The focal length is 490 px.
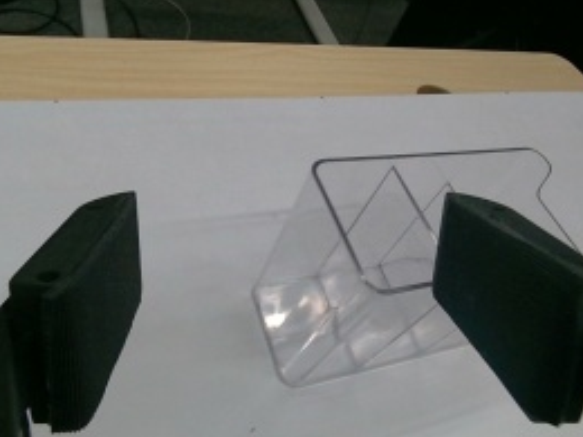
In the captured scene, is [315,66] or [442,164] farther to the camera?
[315,66]

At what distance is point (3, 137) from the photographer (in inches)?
11.00

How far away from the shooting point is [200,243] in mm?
277

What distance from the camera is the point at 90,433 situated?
203mm

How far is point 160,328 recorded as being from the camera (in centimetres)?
24.0

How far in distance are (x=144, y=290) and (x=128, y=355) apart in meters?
0.04

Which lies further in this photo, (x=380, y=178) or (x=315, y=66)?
(x=315, y=66)

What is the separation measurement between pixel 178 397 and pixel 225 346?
35 millimetres

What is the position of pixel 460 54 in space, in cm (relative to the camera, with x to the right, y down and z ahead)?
(18.3, -17.8, 54.5)

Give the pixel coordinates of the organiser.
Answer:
(386,279)

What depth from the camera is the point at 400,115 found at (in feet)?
1.34

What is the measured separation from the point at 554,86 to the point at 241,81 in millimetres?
374

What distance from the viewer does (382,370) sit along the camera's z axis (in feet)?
0.86

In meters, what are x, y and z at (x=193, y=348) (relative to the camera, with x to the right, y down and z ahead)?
(-0.049, 0.065, 0.239)

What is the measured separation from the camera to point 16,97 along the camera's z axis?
0.33 meters

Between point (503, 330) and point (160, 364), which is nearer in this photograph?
point (503, 330)

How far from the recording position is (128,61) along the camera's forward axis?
38.3 centimetres

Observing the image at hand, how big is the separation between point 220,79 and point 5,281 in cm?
24.1
